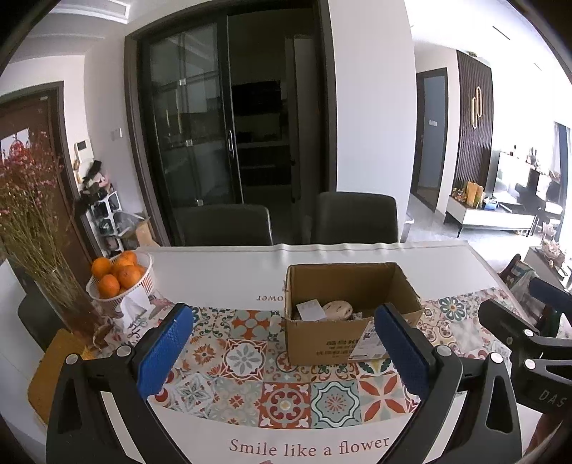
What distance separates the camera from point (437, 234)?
2173 mm

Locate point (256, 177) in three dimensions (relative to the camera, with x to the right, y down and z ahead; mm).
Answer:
(-434, -1057, 3441)

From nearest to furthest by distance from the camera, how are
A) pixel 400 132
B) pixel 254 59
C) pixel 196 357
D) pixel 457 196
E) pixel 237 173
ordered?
pixel 196 357, pixel 400 132, pixel 237 173, pixel 457 196, pixel 254 59

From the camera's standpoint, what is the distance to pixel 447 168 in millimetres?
2188

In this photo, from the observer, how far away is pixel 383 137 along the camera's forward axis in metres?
1.282

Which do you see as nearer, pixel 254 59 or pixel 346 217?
pixel 346 217

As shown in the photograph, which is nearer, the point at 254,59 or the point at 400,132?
the point at 400,132

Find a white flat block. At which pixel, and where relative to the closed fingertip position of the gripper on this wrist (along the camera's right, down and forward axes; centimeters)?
(312, 309), offset (6.2, 10.8, 32.2)

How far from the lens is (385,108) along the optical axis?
1168 mm

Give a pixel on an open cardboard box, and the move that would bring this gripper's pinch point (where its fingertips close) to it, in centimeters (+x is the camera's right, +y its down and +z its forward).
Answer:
[343,342], offset (10.4, 13.7, 21.2)

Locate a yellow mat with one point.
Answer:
(53, 371)

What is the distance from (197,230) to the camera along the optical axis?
0.856 meters

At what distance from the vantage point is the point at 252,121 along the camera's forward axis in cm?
299.1

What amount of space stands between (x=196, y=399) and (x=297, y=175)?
1.663 metres

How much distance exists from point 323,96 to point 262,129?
6.662 feet

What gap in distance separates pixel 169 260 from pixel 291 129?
4.357ft

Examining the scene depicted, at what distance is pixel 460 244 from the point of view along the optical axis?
0.712 meters

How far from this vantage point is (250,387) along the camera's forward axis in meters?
0.362

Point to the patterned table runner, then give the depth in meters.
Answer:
(250, 364), 0.408 meters

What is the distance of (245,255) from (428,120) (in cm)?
379.2

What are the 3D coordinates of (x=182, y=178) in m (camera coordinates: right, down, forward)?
(-0.843, -0.538, 1.642)
